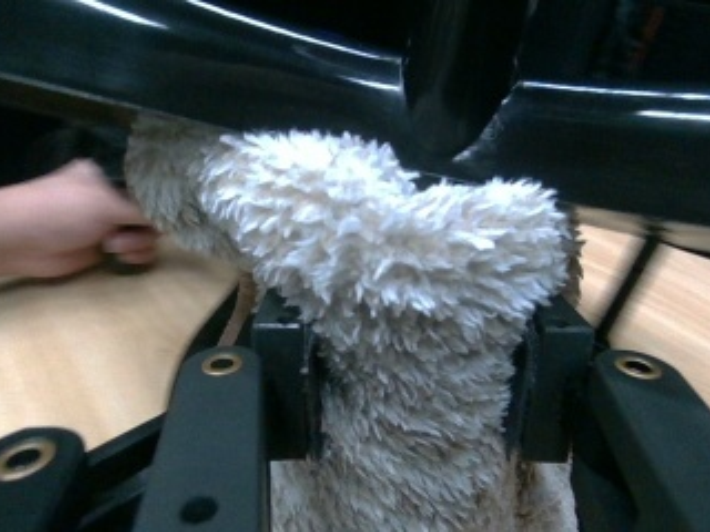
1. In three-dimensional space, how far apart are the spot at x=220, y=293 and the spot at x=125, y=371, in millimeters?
Roughly 89 mm.
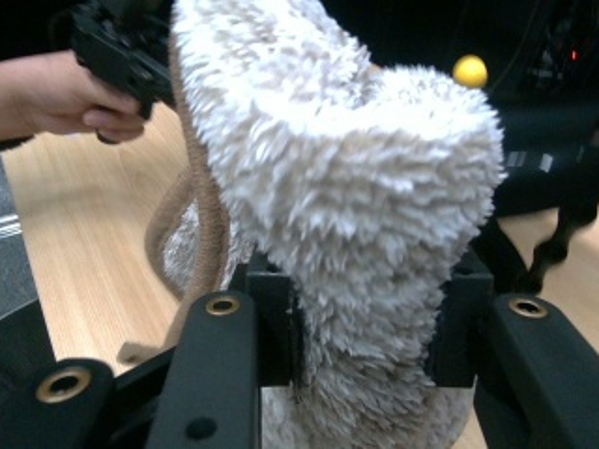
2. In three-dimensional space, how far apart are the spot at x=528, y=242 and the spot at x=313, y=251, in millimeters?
Roughly 422 mm.
